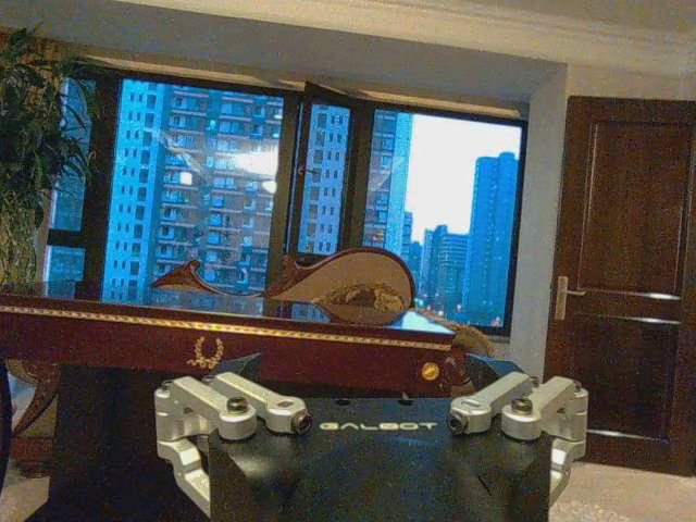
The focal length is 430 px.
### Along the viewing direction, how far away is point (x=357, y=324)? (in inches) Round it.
40 in

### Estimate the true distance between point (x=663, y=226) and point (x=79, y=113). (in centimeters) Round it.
356 cm

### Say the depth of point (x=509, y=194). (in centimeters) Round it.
327 cm

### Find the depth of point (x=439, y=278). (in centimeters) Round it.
322 cm

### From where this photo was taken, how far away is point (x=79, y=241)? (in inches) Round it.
113 in

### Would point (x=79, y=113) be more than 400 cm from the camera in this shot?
no

